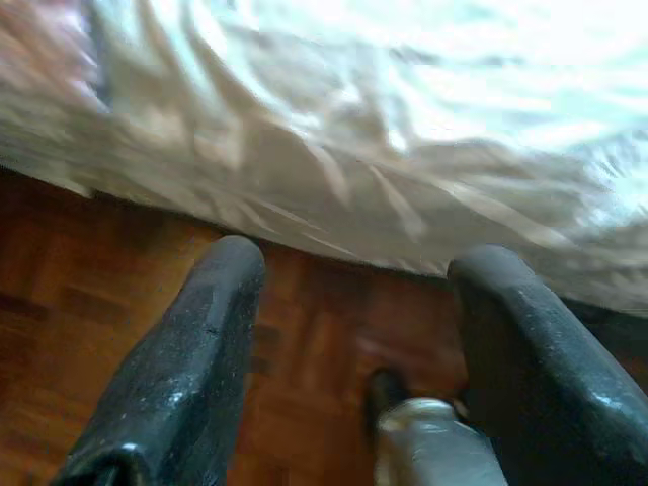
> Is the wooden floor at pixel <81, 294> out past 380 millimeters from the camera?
Yes
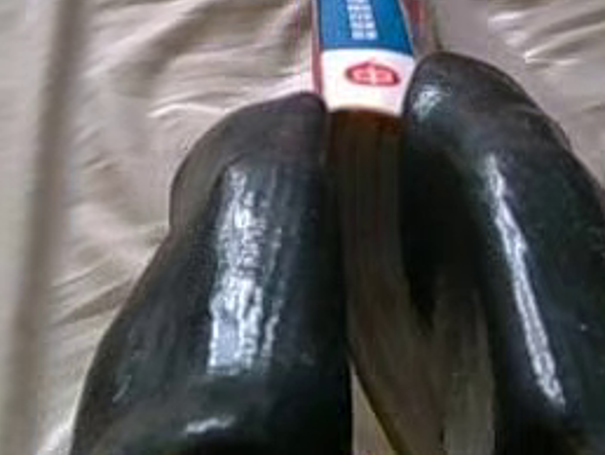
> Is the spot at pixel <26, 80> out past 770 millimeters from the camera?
No
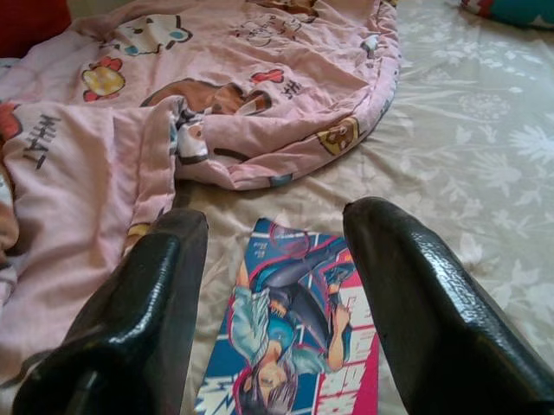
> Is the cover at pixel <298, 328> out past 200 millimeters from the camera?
Yes
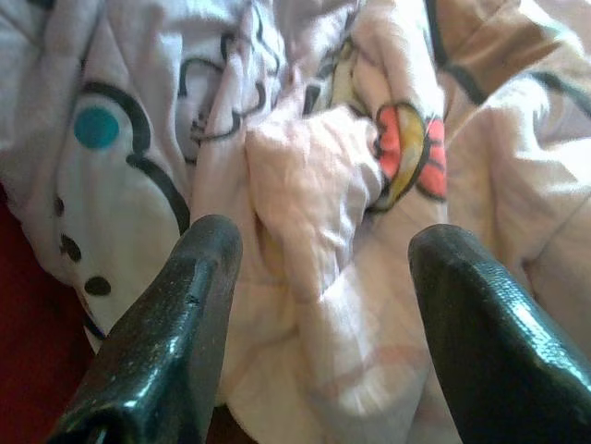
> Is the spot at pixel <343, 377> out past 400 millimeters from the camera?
No
